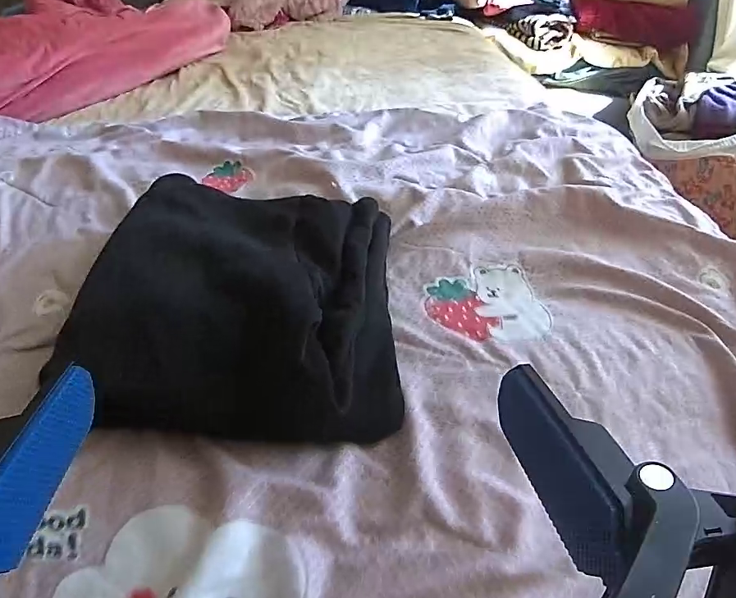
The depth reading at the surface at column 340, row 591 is 8 inches.
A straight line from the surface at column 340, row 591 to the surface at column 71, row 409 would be 6 inches long.
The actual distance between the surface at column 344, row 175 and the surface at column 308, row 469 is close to 12 inches.
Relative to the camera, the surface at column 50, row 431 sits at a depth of 3 inches.
